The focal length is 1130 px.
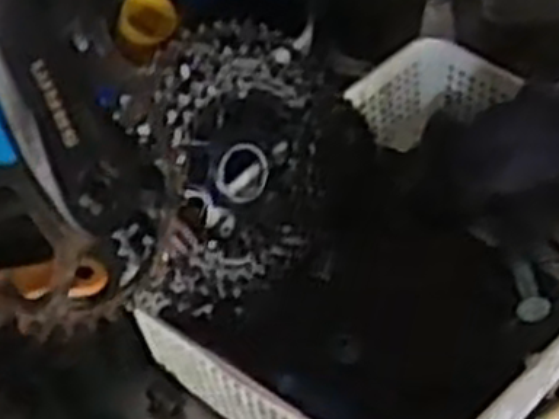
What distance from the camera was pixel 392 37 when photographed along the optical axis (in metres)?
1.010

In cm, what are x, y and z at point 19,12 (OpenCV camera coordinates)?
(-11.3, -8.6, 50.8)

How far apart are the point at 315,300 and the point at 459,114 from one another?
0.197 meters

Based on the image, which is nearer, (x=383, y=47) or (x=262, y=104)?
(x=262, y=104)

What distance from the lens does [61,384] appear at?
77.1 cm

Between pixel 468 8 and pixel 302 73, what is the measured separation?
243 mm

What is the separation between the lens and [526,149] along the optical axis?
785mm

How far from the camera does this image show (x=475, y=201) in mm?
798

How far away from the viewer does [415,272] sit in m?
0.806

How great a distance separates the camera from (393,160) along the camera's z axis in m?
0.870

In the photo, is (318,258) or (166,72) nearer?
(166,72)

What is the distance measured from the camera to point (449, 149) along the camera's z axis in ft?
2.793

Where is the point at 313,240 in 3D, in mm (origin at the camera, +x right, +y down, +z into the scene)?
(24, 22, 804)

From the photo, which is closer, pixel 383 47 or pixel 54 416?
pixel 54 416

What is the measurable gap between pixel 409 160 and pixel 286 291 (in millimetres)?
150

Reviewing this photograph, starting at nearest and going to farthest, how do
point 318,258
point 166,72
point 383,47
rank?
point 166,72
point 318,258
point 383,47

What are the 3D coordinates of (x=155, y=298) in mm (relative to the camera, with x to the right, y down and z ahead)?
(-82, 59, 752)

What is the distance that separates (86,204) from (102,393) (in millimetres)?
293

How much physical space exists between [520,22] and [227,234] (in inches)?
14.09

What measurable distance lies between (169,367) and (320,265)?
0.128 metres

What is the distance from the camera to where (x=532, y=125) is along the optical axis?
0.794 metres

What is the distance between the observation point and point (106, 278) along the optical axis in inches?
30.48

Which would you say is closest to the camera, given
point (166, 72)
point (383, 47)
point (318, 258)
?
point (166, 72)
